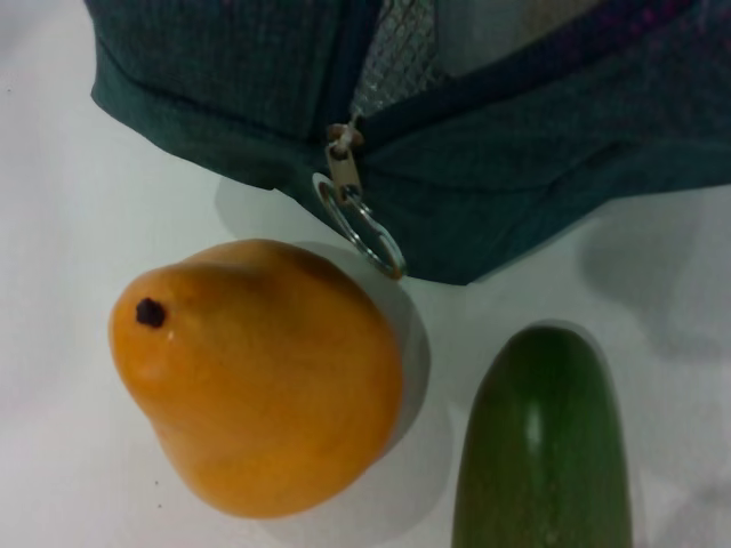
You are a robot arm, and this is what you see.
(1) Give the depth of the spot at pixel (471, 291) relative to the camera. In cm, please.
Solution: 23.6 cm
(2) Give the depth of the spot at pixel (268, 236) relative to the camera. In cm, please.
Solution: 24.6 cm
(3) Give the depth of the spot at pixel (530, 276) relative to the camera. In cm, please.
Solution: 23.5 cm
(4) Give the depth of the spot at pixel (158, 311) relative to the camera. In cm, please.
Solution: 14.4 cm
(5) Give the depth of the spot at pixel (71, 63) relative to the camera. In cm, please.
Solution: 26.6 cm
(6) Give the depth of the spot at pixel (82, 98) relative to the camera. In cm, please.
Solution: 26.2 cm
